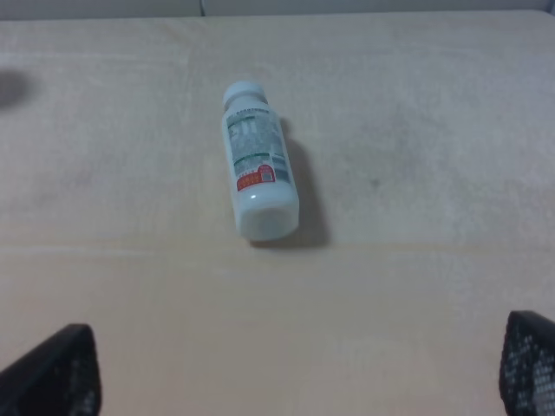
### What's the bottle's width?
4.9 centimeters

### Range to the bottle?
41.8 centimeters

